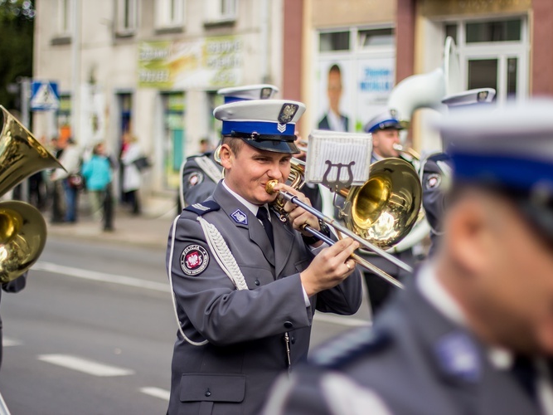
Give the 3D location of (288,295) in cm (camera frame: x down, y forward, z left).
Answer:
(26, 327, -4)

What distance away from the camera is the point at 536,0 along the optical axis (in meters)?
17.2

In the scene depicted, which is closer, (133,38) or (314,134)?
(314,134)

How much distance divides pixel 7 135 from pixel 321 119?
1622 centimetres

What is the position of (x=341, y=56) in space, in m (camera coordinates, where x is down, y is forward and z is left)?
(-2.91, 21.12, -1.27)

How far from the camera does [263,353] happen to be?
3.46 meters

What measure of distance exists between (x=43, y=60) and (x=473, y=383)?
2885 centimetres

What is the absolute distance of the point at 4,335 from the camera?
9.55m

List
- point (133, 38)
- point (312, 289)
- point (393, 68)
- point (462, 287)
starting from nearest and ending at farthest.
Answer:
point (462, 287)
point (312, 289)
point (393, 68)
point (133, 38)

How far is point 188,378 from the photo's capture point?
3.45 m

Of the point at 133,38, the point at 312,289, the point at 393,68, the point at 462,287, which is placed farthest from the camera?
the point at 133,38

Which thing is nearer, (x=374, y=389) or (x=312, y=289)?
(x=374, y=389)

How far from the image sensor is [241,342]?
341cm

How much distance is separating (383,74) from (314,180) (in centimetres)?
1683

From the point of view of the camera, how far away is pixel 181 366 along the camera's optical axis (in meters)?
3.50

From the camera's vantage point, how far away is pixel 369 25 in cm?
2043

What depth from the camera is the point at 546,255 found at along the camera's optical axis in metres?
1.38

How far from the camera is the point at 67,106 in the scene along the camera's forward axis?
28337 mm

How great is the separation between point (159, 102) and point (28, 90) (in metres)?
4.65

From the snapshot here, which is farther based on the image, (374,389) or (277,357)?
(277,357)

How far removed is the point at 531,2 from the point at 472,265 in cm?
1671

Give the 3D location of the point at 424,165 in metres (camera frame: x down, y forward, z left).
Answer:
(-0.27, 6.98, -0.95)

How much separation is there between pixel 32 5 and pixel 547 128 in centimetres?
4432
